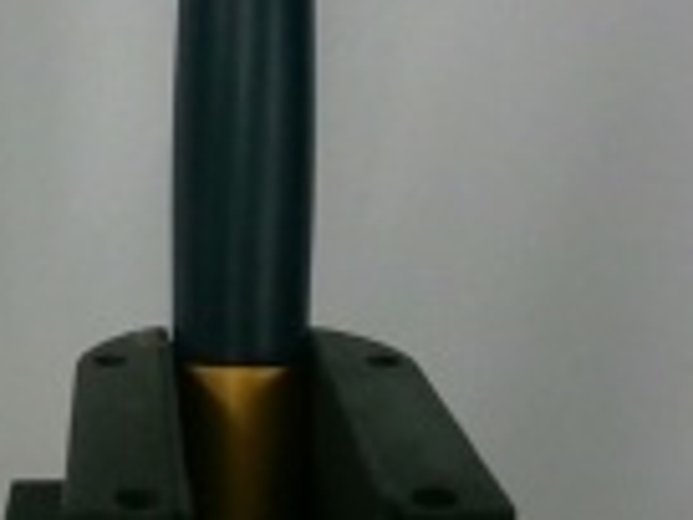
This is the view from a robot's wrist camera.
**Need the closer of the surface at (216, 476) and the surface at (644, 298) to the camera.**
That's the surface at (216, 476).

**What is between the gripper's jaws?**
A long dark object with a shiny gold section

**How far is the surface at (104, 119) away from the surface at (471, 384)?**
Around 2.4 in.

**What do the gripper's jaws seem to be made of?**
Dark, matte plastic

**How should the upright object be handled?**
Hold it gently but firmly by its gold section, and avoid bending or crushing the dark part.

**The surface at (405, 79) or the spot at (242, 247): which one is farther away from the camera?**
The surface at (405, 79) is the more distant one.

